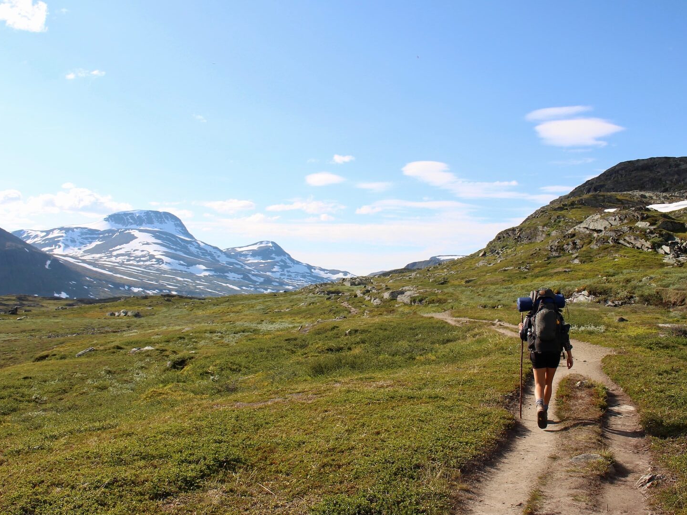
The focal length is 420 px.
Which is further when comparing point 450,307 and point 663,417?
point 450,307

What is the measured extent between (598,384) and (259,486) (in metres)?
15.5

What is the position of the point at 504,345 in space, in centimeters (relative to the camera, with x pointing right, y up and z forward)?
(1218, -668, 3125)

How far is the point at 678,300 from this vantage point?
4809 cm

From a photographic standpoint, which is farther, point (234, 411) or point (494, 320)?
point (494, 320)

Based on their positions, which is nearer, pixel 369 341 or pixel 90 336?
pixel 369 341

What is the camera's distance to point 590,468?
11.0 meters

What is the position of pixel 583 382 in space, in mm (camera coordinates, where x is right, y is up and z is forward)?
(11182, -5857, 19129)

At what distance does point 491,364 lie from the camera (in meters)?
24.6

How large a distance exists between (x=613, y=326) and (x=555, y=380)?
69.4ft

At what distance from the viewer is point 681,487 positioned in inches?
380

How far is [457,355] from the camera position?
1236 inches

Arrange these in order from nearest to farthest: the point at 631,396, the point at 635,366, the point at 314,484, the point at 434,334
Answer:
the point at 314,484
the point at 631,396
the point at 635,366
the point at 434,334

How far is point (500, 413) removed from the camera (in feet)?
50.1

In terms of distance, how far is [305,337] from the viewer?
4906 cm

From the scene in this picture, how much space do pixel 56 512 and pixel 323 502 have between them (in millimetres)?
6646

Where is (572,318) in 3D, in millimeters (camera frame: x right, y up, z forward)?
(23993, -6427, 43070)

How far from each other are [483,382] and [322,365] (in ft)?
51.4

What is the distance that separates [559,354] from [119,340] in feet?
227

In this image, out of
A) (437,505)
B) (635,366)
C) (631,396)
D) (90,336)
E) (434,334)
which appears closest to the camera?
(437,505)

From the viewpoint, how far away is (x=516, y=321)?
45181mm

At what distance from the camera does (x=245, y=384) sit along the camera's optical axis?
30.5 meters

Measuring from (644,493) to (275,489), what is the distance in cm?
921
